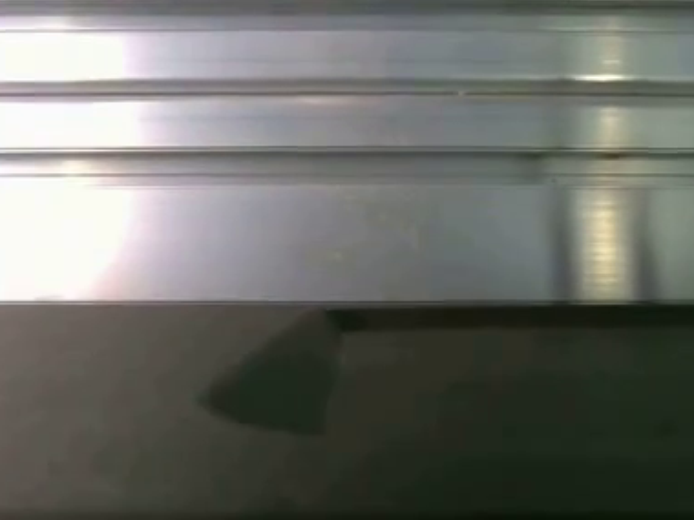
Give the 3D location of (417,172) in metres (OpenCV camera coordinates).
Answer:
(0.020, -0.025, 0.205)

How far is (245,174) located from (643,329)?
12.1 centimetres

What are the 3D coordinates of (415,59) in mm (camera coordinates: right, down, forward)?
(18, -53, 192)

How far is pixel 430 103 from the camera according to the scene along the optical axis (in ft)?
0.646

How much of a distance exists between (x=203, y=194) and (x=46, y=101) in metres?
0.048

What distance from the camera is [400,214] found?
0.678ft

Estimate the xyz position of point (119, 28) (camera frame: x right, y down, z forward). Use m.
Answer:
(-0.059, -0.061, 0.191)

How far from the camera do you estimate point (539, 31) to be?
0.627 ft

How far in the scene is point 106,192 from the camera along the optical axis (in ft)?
0.675

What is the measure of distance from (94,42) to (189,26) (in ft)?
0.084

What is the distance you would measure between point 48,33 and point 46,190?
4.3 centimetres

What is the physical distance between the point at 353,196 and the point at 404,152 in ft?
0.062

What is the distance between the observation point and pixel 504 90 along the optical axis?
0.195 m

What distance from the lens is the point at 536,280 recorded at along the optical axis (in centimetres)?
20.8

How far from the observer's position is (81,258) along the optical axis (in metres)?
0.208

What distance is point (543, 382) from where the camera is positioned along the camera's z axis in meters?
0.190

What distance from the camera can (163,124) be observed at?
196mm
